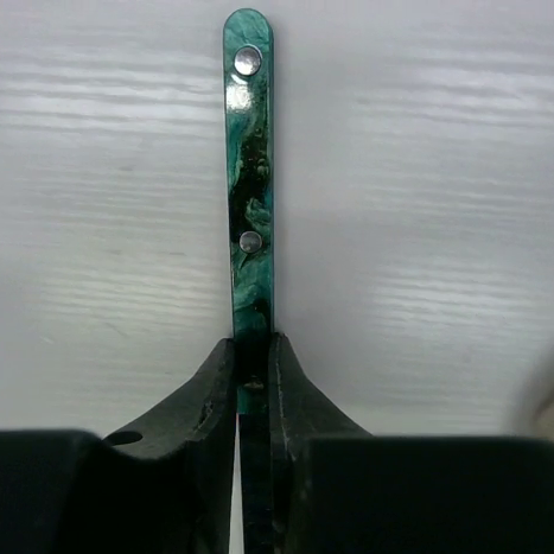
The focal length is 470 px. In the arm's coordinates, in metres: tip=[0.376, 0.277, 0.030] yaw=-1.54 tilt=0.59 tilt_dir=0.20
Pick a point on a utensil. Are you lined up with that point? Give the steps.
Utensil: pixel (248, 154)
Spot straight below the gripper: (255, 348)
Error right in the image ≈ 0.002 m
Error up in the image ≈ 0.059 m
Image right, in the arm's axes = (cos(yaw), sin(yaw)) = (cos(-1.54), sin(-1.54)) = (0.031, -1.000)
Image up, in the arm's axes = (-sin(yaw), cos(yaw)) = (1.000, 0.031)
Move = error right × image right + error up × image up = 0.002 × (0.031, -1.000) + 0.059 × (1.000, 0.031) = (0.059, 0.000) m
New position = tip + move = (0.376, 0.277) + (0.059, 0.000) = (0.435, 0.277) m
Distance to move = √(0.059² + 0.000²) = 0.059 m
Lined up (within 0.02 m)? 0.059 ≥ 0.02, so no
